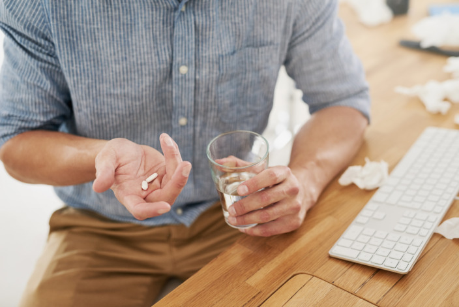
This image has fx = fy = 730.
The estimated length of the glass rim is 84 mm.
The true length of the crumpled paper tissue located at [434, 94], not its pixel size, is 112 mm.
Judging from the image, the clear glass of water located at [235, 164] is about 128 mm long.
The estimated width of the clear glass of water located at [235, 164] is 78 mm.
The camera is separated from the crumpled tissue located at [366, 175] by 1094 mm.
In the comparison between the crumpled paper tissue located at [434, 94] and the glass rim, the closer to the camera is the glass rim.
